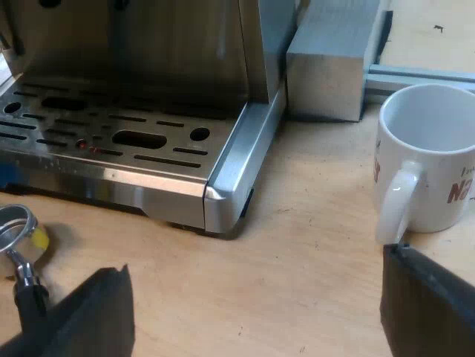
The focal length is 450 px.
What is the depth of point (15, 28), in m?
0.484
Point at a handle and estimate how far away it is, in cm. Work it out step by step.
Position in the image: (393, 222)
Edge pixels: (384, 199), (408, 205)
Size in the image = √((408 - 384)² + (205 - 199)²) = 25 px
Actual size ≈ 1.7 cm
Distance = focal length × actual size / size in the image = 450 × 1.7 / 25 = 30.6 cm
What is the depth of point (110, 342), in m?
0.097
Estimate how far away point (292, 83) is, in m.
0.477
